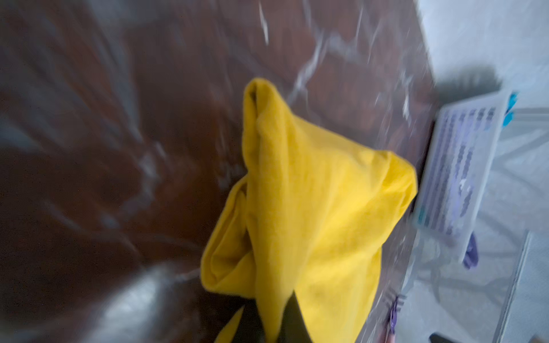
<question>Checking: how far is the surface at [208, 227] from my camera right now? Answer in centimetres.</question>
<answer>Close to 10.1 cm.</answer>
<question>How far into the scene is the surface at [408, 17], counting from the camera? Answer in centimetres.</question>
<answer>It's 23.3 cm away.</answer>
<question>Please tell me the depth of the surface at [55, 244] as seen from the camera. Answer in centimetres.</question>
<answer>Approximately 6.3 cm.</answer>
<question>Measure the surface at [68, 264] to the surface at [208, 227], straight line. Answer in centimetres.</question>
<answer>Roughly 5.0 cm.</answer>
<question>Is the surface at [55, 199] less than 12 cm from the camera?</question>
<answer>Yes</answer>
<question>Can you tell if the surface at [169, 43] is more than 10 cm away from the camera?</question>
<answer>No</answer>
